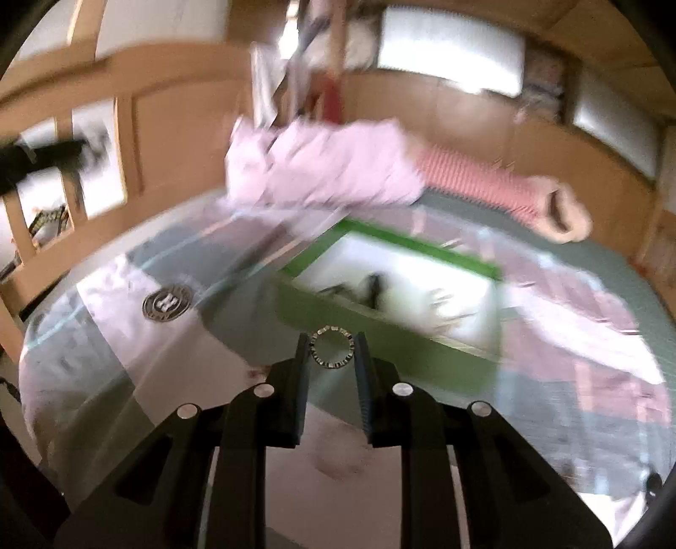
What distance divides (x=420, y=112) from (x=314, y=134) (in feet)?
2.175

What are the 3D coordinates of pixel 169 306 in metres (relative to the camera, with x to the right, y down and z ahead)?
(-0.238, 0.045, 0.320)

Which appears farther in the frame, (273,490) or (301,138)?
(301,138)

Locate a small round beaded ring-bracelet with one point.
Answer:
(332, 349)

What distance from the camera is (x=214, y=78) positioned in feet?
1.546

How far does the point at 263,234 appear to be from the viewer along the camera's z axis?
0.497m

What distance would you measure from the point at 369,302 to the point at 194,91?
622 mm

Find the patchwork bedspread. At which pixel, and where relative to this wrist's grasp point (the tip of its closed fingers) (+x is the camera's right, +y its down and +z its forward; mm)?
(127, 338), offset (-278, 48, 130)

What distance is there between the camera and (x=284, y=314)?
12.60 inches

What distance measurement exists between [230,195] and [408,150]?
2.243 feet

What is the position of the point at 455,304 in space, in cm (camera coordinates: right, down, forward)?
(18.1, 4.4, 35.9)

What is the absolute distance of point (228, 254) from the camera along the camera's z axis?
43.6cm

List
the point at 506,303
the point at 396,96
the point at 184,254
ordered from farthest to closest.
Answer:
1. the point at 396,96
2. the point at 184,254
3. the point at 506,303

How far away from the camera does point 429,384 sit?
261mm

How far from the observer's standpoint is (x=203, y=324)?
0.970 feet

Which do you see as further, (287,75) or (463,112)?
(463,112)

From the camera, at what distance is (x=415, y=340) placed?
0.784 feet

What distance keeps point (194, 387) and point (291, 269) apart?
0.184m

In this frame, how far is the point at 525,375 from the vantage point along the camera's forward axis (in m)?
0.261
